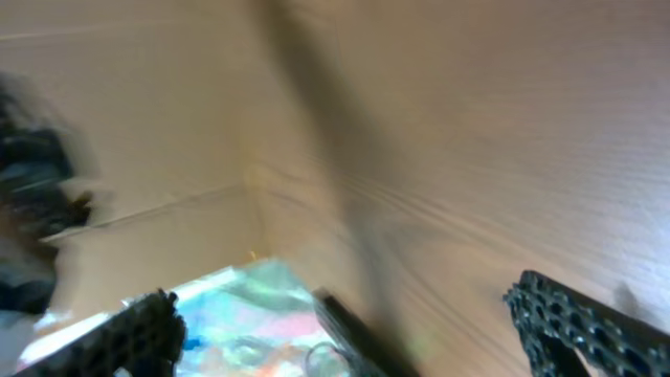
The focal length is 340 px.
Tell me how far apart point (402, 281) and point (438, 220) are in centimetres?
9.8

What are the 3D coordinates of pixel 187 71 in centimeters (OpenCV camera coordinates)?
(-31.7, -25.4, 74.4)

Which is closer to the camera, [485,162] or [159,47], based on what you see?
[485,162]

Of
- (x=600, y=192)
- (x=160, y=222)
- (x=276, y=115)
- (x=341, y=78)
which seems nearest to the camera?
(x=600, y=192)

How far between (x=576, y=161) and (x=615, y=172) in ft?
0.049

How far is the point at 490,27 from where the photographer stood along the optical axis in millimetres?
165

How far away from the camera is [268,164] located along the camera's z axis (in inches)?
25.57

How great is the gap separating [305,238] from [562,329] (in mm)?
510

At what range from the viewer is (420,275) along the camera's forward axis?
0.290m

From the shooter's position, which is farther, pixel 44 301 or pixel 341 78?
pixel 44 301

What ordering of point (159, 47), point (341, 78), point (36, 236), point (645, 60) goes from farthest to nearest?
point (159, 47) > point (36, 236) > point (341, 78) > point (645, 60)

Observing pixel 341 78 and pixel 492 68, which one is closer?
pixel 492 68

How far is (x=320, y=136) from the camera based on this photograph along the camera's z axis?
39.0 cm

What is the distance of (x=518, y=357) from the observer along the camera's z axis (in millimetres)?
213

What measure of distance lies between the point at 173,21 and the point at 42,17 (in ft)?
0.736

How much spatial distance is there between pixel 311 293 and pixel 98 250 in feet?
1.592

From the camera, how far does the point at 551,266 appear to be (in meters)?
0.174

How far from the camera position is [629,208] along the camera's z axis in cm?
13.5

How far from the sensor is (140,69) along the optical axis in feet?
2.324

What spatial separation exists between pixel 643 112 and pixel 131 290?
0.918m

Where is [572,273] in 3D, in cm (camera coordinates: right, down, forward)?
(11.8, 4.3, 16.5)

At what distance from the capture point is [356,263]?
0.407 metres

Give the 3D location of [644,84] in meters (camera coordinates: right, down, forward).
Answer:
(0.111, -0.036, 0.119)
